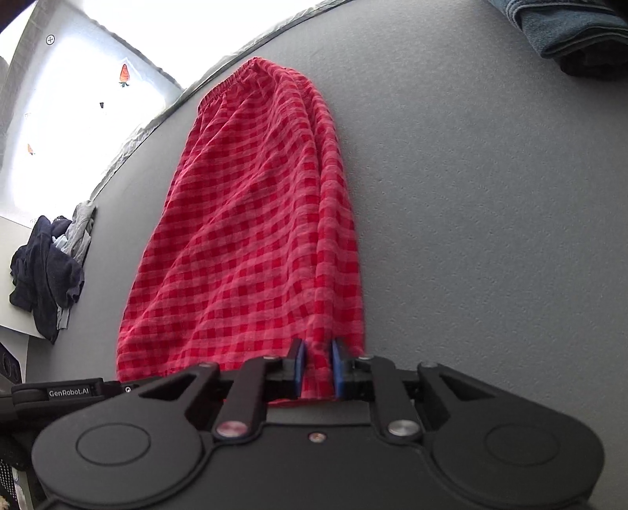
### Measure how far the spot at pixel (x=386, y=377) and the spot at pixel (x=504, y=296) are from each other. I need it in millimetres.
94 mm

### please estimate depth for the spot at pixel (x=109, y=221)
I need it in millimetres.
530 mm

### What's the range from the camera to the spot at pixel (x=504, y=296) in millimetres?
132 mm

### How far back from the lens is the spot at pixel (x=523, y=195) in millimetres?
140 mm

